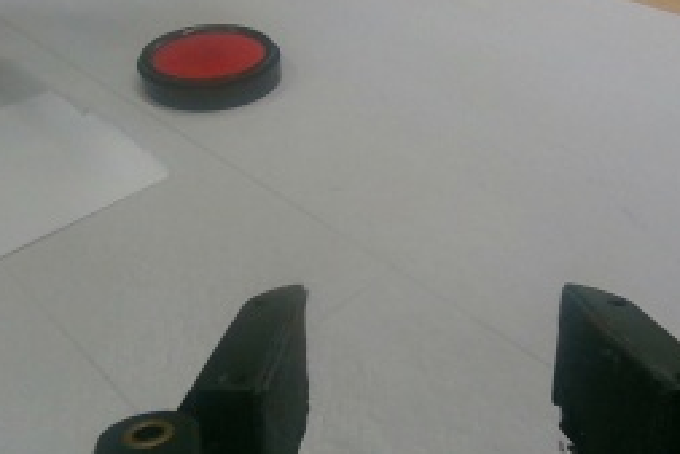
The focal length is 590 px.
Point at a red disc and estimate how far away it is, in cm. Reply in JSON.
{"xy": [205, 55], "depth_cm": 28.7}
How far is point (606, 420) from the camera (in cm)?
8.4
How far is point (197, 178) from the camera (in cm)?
23.6
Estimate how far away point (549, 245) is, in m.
0.21
